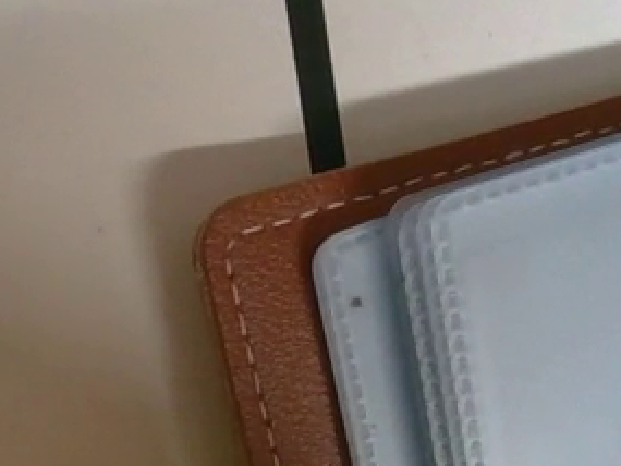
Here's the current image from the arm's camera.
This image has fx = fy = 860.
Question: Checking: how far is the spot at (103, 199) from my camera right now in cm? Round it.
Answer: Approx. 8 centimeters

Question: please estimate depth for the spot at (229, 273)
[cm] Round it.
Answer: Approx. 8 centimeters

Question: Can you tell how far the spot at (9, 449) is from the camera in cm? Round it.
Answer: Approx. 8 centimeters

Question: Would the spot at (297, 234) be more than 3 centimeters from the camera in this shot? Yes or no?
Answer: Yes

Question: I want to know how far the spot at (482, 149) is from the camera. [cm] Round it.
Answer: Approx. 9 centimeters

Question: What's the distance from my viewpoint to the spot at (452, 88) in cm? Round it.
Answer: Approx. 10 centimeters

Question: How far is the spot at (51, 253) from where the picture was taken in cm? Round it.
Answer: Approx. 8 centimeters

